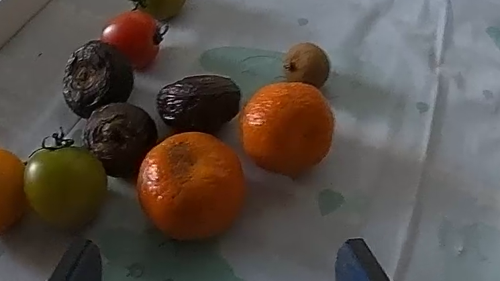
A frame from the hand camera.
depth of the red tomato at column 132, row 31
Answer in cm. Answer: 21.1
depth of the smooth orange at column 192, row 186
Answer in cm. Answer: 14.6
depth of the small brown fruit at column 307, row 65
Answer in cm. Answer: 19.6
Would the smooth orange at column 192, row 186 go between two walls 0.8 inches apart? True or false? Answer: false
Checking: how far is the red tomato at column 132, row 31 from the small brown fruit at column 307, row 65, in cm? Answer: 9.3
